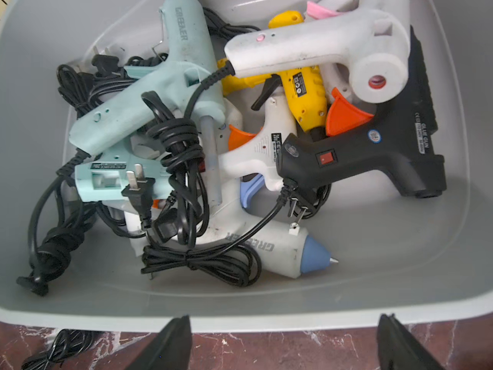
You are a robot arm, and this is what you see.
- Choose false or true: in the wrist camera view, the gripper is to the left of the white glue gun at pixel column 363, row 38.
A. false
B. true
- B
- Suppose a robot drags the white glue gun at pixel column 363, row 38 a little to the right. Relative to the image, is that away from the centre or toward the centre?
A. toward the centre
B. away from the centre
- B
